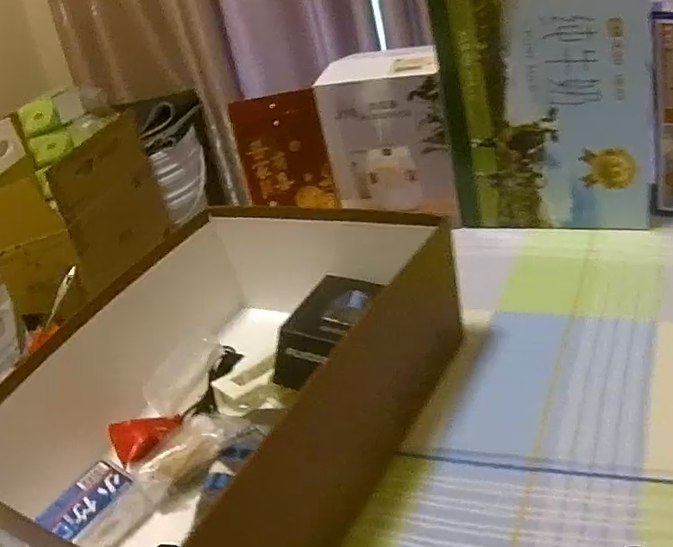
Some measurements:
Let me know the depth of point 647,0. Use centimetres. Point 647,0 sits about 49.4 centimetres away.
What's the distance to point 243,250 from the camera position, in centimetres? 60.8 centimetres, roughly.
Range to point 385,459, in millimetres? Depth: 425 millimetres.
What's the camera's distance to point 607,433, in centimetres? The camera is 40.5 centimetres from point 607,433.
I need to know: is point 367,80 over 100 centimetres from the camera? no
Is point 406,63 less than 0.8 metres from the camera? yes
